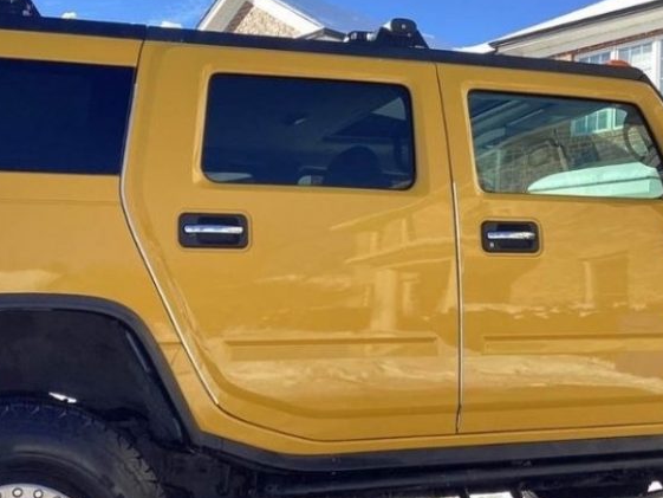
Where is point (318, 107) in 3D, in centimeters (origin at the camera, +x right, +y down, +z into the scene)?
(-5, -55, 354)

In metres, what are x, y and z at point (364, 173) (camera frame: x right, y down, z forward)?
(0.13, -0.29, 3.50)

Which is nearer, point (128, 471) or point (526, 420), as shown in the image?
point (128, 471)

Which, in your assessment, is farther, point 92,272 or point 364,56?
point 364,56

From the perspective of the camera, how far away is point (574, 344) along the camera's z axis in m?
3.63

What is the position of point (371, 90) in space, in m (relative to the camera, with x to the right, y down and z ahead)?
(0.16, -0.63, 3.62)

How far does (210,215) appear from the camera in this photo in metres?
3.20

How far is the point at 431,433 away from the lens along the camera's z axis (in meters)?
3.49

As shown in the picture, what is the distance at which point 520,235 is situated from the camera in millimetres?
3573

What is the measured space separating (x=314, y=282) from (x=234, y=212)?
38 centimetres

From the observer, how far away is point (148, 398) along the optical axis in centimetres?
317

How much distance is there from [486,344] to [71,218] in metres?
1.60

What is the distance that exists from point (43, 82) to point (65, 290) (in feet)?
2.51

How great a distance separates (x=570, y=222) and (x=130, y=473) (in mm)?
1936

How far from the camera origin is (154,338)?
3.10m

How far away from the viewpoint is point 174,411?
125 inches

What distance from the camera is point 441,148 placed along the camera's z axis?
357 centimetres

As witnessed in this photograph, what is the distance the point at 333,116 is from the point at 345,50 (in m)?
0.27

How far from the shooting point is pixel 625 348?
3708mm

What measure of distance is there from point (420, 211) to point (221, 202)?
0.76 meters

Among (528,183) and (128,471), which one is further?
(528,183)
